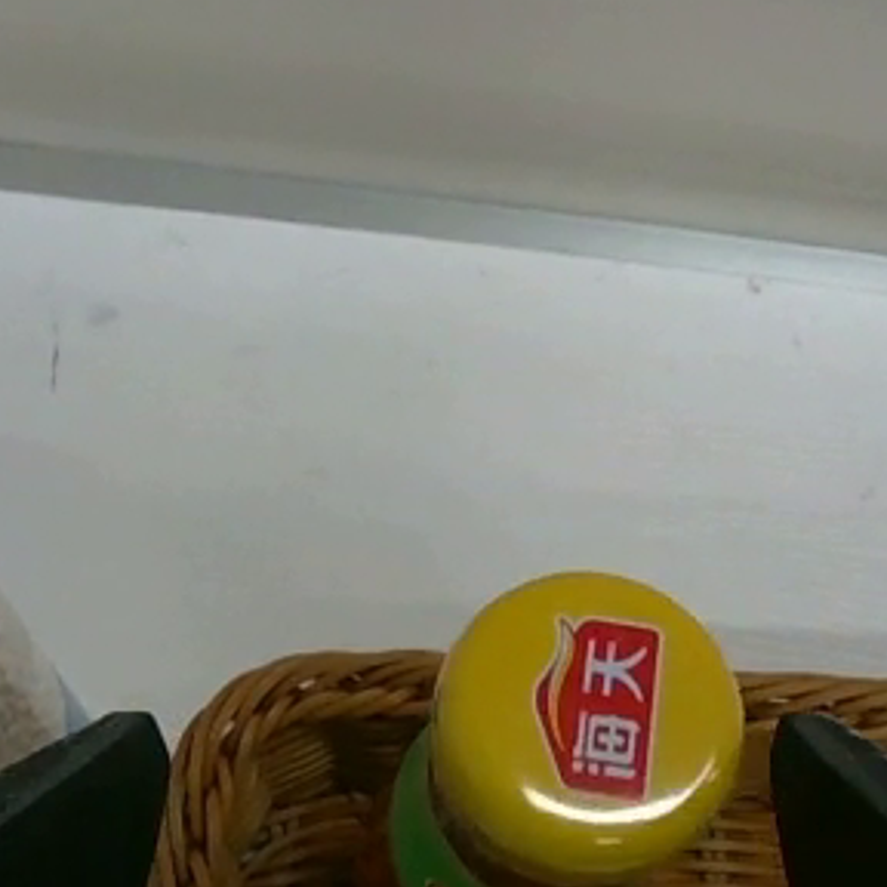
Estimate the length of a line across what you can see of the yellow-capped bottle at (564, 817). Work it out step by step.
Real size ~ 2.8 cm
Endpoints: (429, 724), (647, 874)
Size in the image = sqrt((647 - 429)**2 + (874 - 724)**2) = 265 px
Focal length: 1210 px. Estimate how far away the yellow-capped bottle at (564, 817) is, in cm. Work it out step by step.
Depth = focal length * real size / size in the image = 1210 * 2.8 / 265 = 12.8 cm
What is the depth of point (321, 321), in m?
0.39
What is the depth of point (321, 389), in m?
0.38
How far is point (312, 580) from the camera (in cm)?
34.7
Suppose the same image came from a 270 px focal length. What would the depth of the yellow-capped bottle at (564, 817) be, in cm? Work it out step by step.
Depth = focal length * real size / size in the image = 270 * 2.8 / 265 = 2.9 cm
